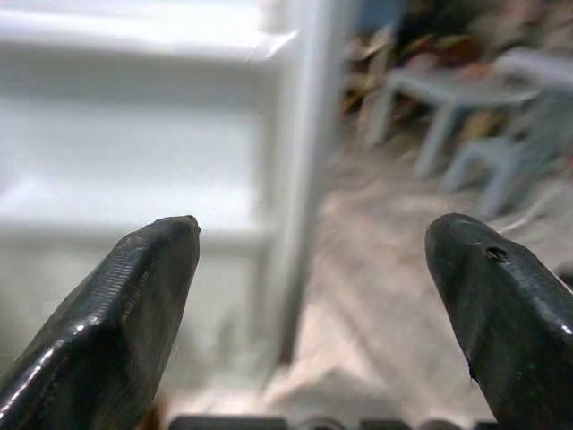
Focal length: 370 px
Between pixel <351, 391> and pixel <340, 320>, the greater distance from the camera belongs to pixel <340, 320>.
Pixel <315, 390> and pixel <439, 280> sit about 0.884 metres from each other.
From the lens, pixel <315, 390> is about 0.876 metres away.
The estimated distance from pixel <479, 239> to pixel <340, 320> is 1.000 metres.
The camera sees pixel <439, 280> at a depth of 0.096 metres.
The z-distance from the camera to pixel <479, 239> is 0.081 metres.
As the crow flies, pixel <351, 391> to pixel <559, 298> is 0.929 metres.
